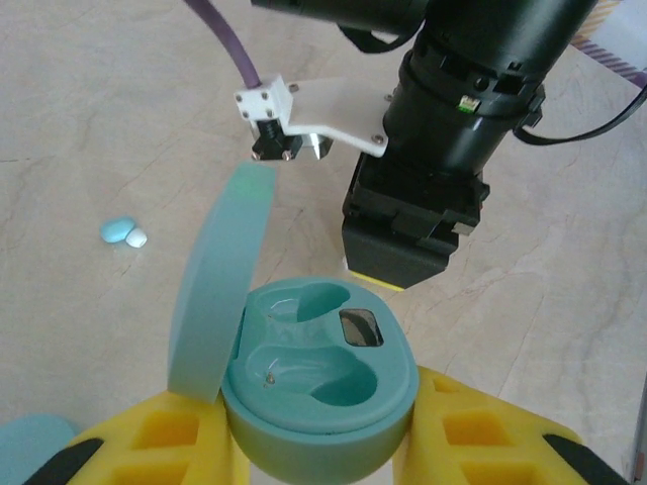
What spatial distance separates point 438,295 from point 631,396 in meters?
0.157

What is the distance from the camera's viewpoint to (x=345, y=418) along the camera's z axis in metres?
0.063

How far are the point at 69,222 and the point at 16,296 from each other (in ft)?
0.176

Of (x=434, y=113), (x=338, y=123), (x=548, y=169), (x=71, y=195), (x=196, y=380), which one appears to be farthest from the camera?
(x=548, y=169)

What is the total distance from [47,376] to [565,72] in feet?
1.990

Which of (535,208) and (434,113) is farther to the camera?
(535,208)

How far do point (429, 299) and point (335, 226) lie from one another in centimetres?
8.7

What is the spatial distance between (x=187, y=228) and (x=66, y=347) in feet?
0.326

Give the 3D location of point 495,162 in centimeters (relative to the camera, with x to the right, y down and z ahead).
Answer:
(17.0, -7.8, 37.6)

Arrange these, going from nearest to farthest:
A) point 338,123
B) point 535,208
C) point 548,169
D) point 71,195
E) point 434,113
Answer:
point 434,113
point 338,123
point 71,195
point 535,208
point 548,169

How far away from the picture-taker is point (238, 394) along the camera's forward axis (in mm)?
70

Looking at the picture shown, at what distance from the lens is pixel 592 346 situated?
0.298 m

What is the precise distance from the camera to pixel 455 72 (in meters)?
0.159

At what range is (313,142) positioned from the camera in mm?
209

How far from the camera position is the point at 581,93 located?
1.559 ft

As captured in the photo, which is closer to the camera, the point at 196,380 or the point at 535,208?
the point at 196,380

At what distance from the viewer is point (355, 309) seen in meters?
0.095

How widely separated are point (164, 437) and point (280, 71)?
360 millimetres

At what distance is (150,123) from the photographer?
307mm

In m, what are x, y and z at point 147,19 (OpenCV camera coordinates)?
(-0.158, -0.208, 0.364)

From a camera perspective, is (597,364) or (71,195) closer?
(71,195)

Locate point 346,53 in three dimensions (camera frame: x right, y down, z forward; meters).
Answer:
(0.029, -0.197, 0.408)

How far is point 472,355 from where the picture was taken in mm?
272
